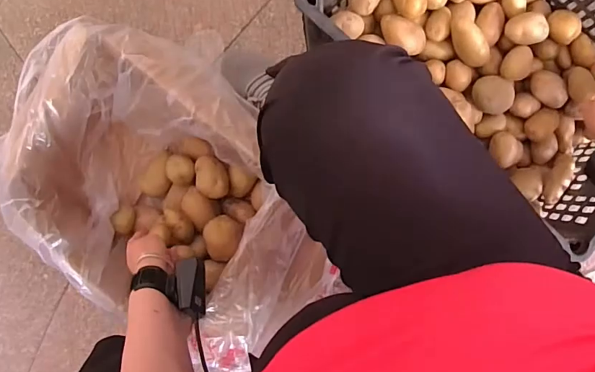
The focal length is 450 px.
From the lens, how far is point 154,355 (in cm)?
40.3

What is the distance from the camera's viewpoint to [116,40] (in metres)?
0.57

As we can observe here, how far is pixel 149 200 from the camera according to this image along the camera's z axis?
761mm

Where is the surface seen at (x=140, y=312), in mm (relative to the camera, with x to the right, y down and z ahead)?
(-177, 135, 450)

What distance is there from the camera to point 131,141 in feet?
2.44

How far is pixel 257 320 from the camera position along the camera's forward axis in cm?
60.3

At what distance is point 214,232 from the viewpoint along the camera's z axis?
66.1cm

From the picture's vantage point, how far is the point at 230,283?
22.47 inches

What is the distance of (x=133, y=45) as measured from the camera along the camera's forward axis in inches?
22.94

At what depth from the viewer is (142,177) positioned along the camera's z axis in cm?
75.0
